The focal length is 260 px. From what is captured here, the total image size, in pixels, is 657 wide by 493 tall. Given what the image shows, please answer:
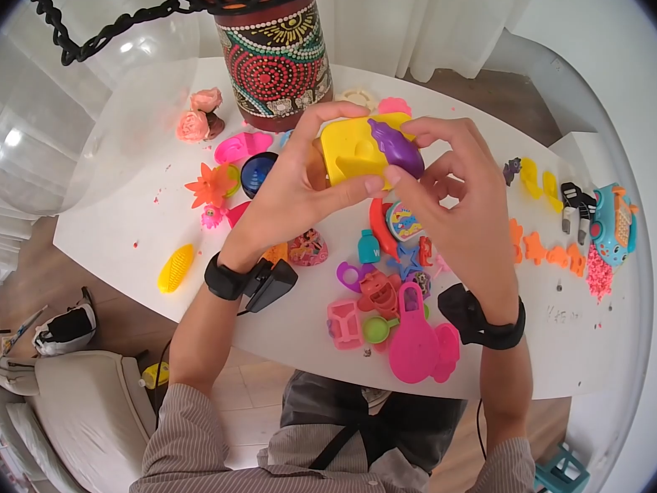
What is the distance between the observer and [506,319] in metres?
0.172

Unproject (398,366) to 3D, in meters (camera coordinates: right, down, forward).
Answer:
(0.088, 0.151, 0.291)

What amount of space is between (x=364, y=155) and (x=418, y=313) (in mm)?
202

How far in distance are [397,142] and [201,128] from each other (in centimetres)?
25.8

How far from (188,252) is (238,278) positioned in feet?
0.424

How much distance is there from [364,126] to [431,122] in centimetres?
5.7

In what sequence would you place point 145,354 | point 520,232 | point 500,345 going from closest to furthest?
1. point 500,345
2. point 520,232
3. point 145,354

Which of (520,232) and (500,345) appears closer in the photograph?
(500,345)

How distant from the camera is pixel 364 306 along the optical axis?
0.307 m

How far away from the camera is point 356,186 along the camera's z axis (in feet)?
0.644

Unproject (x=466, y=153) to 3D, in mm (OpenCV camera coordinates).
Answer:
(93, -63, 148)

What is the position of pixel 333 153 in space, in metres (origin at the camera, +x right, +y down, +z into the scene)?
(0.004, -0.076, 0.201)

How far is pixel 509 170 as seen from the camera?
32.0cm

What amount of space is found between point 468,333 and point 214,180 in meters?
0.352

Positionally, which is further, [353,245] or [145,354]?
[145,354]

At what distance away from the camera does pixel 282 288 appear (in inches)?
10.44

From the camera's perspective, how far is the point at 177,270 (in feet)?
0.979

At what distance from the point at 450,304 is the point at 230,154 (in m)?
0.338

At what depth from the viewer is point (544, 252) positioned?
0.319 m

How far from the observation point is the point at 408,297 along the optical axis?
313 millimetres

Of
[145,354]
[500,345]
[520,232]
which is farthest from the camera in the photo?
[145,354]

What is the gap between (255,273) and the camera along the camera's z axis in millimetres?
259
